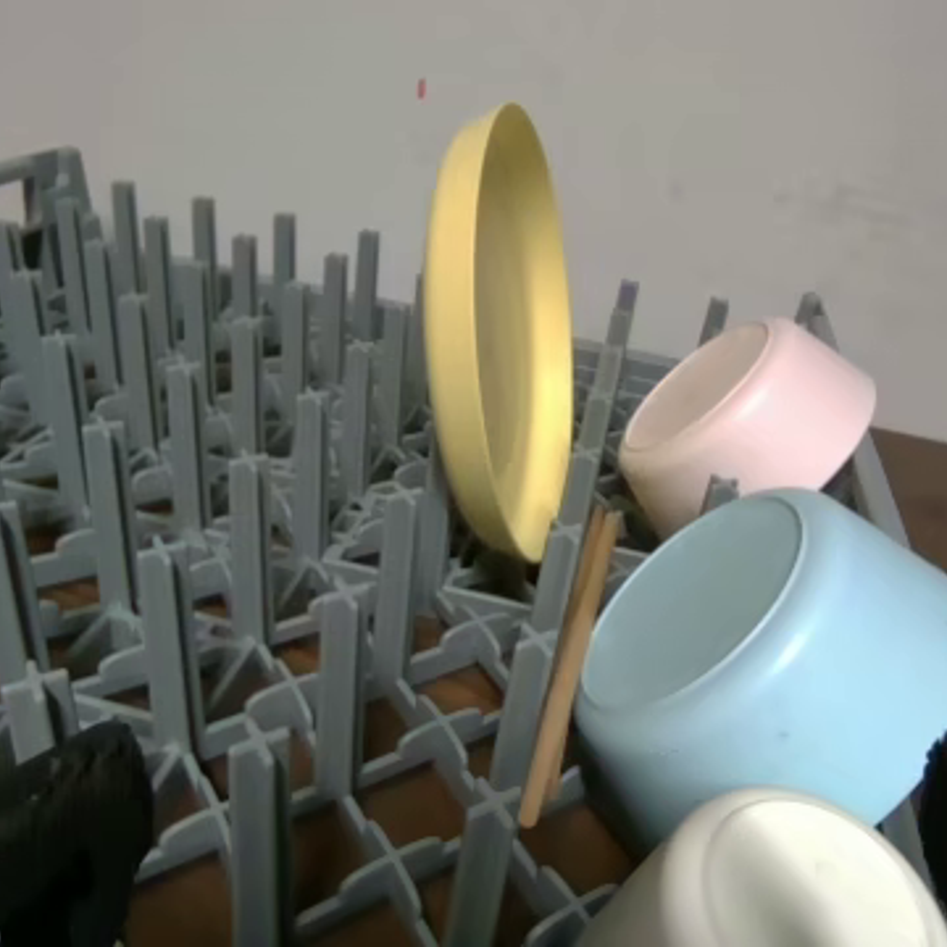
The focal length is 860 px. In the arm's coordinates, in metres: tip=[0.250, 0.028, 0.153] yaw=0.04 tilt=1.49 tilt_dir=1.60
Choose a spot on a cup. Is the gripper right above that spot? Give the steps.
Cup: at (785, 882)
Spot straight below the gripper: below the picture
Offset right in the picture ≈ 0.060 m
Offset up in the picture ≈ 0.035 m
Picture right, in the arm's axes = (cos(yaw), sin(yaw)) = (cos(0.04), sin(0.04)) = (0.999, 0.040)
Picture up, in the arm's axes = (-sin(yaw), cos(yaw)) = (-0.040, 0.999)
Move = offset right · picture right + offset up · picture up = 0.060 · (0.999, 0.040) + 0.035 · (-0.040, 0.999) = (0.059, 0.037) m
Goal = tip + move = (0.250, 0.028) + (0.059, 0.037) = (0.309, 0.065) m
Length of the move = √(0.059² + 0.037²) = 0.070 m
Lined up (within 0.02 m)? 0.070 ≥ 0.02, so no
